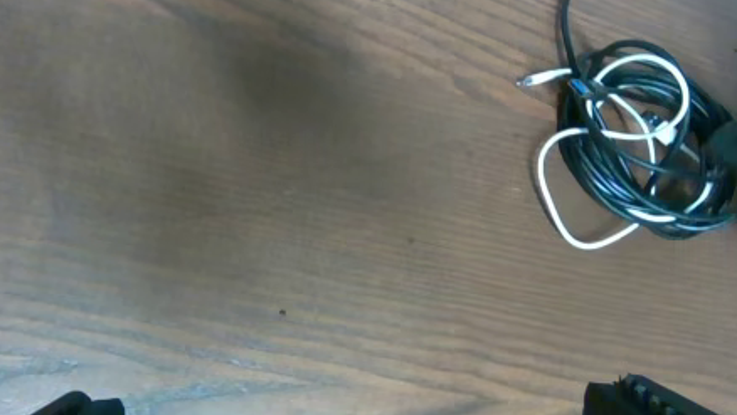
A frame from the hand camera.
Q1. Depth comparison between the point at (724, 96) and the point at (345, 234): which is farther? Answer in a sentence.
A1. In terms of distance to the camera, between the point at (724, 96) and the point at (345, 234) the larger belongs to the point at (724, 96).

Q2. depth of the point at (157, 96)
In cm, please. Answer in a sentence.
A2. From the viewpoint of this photo, the point at (157, 96) is 27.7cm away.

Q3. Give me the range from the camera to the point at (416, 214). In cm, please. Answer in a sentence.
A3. Relative to the camera, the point at (416, 214) sits at a depth of 31.7cm.

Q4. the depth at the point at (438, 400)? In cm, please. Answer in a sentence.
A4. In this image, the depth of the point at (438, 400) is roughly 29.9cm.

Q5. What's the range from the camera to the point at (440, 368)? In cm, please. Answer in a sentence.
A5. Seen from the camera, the point at (440, 368) lies at a depth of 30.3cm.

